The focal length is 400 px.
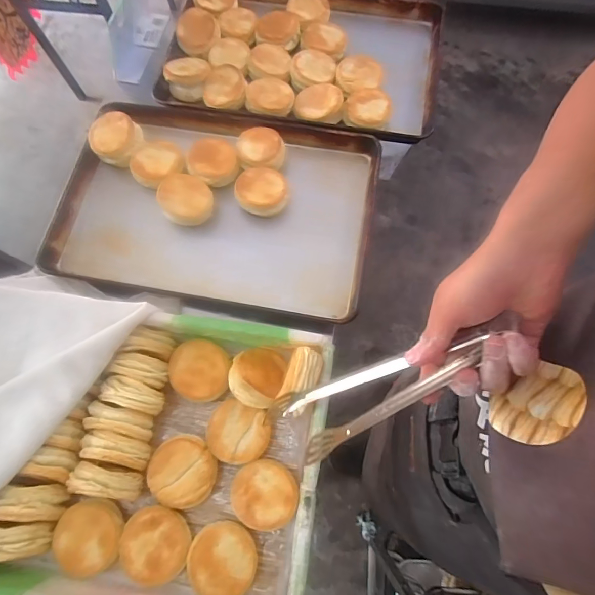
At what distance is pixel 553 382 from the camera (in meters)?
0.331

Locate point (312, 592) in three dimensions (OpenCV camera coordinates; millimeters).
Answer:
(48, 955, 1282)

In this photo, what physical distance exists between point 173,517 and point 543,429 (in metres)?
0.532

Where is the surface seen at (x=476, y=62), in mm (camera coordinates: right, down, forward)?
(908, -1189, 2005)

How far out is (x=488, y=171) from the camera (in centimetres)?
174.9

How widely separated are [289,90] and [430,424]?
2.384 ft

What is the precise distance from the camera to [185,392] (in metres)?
0.635

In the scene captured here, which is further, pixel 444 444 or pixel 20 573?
pixel 20 573

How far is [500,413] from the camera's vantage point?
326mm

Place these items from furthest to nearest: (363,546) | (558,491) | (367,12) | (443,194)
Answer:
(443,194) → (363,546) → (367,12) → (558,491)

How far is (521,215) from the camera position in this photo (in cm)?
31.2

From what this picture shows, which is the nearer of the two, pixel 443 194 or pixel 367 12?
pixel 367 12

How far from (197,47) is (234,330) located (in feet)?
2.248

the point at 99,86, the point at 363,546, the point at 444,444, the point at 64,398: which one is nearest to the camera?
the point at 444,444

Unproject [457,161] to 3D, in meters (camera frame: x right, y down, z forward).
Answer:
(0.731, -0.624, 1.813)

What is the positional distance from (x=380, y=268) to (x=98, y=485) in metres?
1.380

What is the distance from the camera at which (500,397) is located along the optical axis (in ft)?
1.097

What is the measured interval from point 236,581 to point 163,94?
918 mm

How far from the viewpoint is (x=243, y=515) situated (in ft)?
1.934

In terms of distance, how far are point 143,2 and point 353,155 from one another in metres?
0.649

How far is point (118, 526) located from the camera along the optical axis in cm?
59.3

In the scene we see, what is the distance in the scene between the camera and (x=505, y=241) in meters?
0.301

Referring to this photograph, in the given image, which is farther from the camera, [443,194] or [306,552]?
[443,194]
